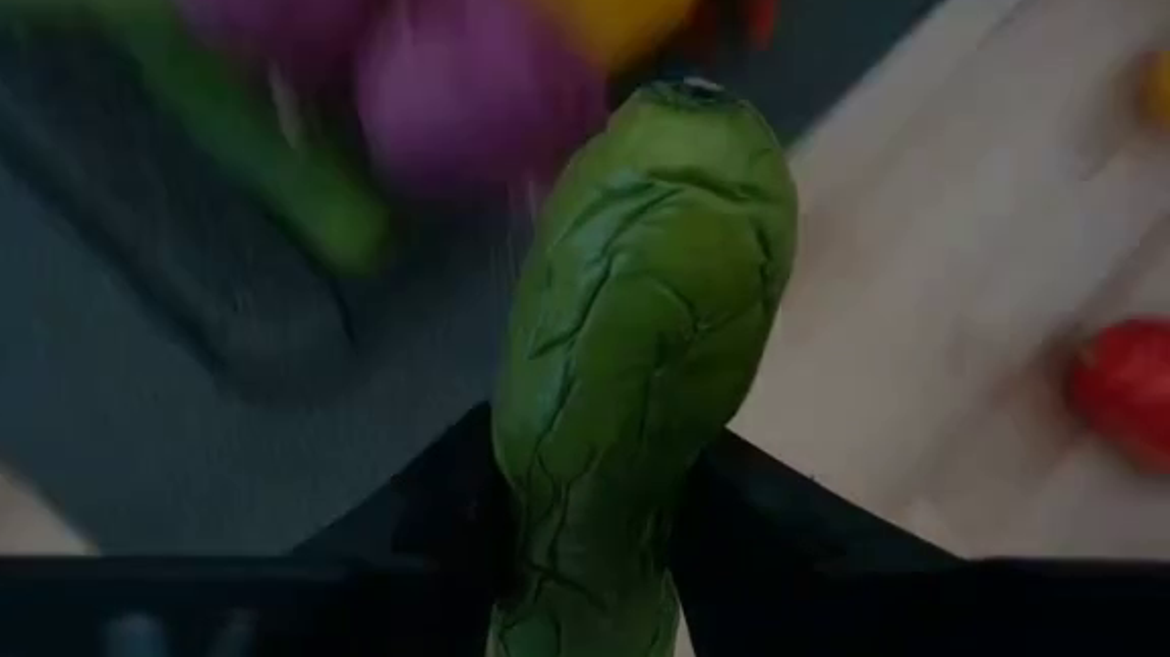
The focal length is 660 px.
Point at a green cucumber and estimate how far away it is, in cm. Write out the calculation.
Pixel: (633, 361)
Edge pixels: (506, 356), (726, 422)
Apparent size = √((726 - 506)² + (422 - 356)²) = 230 px
True size ≈ 2.7 cm
Distance from the camera = focal length × true size / apparent size = 660 × 2.7 / 230 = 7.7 cm
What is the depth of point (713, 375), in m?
0.07
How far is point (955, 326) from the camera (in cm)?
31.6
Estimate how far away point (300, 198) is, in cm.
22.9
